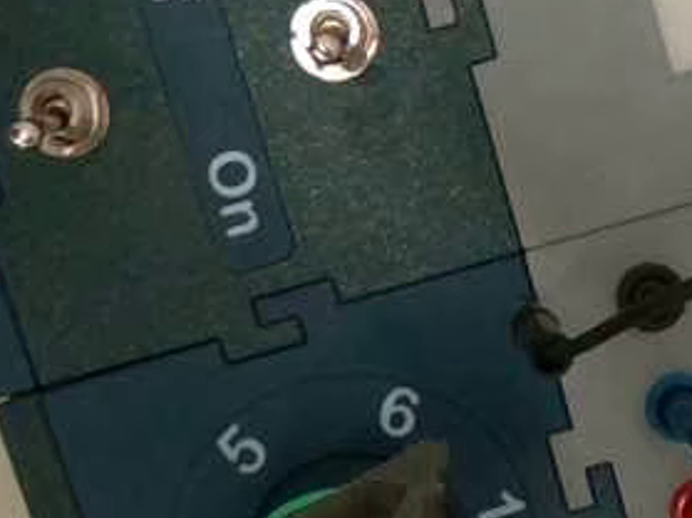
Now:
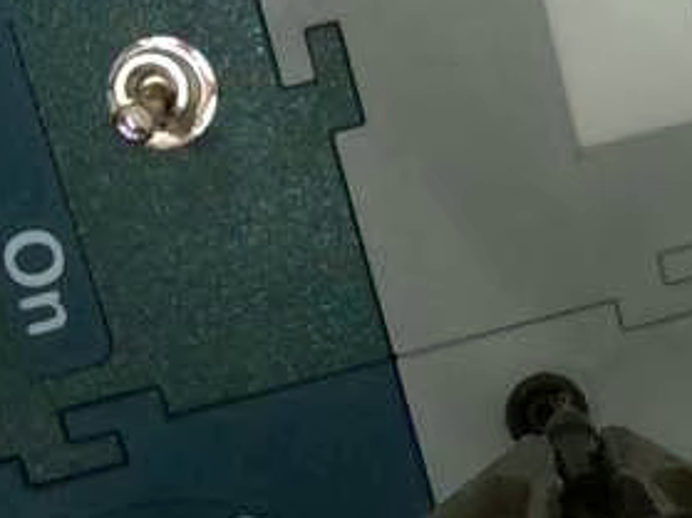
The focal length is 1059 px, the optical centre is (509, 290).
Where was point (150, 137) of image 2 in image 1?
[327, 72]
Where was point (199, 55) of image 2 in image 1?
[365, 5]
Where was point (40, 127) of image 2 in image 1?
[239, 67]
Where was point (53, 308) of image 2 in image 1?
[247, 214]
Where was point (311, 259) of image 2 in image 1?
[454, 170]
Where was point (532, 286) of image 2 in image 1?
[636, 189]
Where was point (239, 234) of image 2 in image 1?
[396, 150]
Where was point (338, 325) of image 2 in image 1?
[477, 225]
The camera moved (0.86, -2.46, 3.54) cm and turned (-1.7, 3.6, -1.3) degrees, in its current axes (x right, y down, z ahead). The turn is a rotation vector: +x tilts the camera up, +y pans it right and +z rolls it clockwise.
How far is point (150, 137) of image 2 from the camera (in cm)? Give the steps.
Match in image 1: (327, 72)
Lens distortion: small
Without the rotation = (327, 72) rotated by (1.7, -3.6, 1.3) degrees = (262, 31)
Shift in x = 262 - 150 = 112 px
Pixels from centre = 262 - 509 = -247 px
Depth = (focal length × move right - pixels from centre × move ahead) / shift = (1059 × 0.86 - (-247) × 3.54) / 112 = (910.74 - (-874.38)) / 112 = 1785.12 / 112 = 15.9 cm
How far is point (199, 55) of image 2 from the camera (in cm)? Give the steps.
Match in image 1: (365, 5)
Lens distortion: small
Without the rotation = (365, 5) rotated by (1.7, -3.6, 1.3) degrees = (302, -36)
Shift in x = 302 - 199 = 103 px
Pixels from centre = 302 - 509 = -207 px
Depth = (focal length × move right - pixels from centre × move ahead) / shift = (1059 × 0.86 - (-207) × 3.54) / 103 = (910.74 - (-732.78)) / 103 = 1643.52 / 103 = 16.0 cm
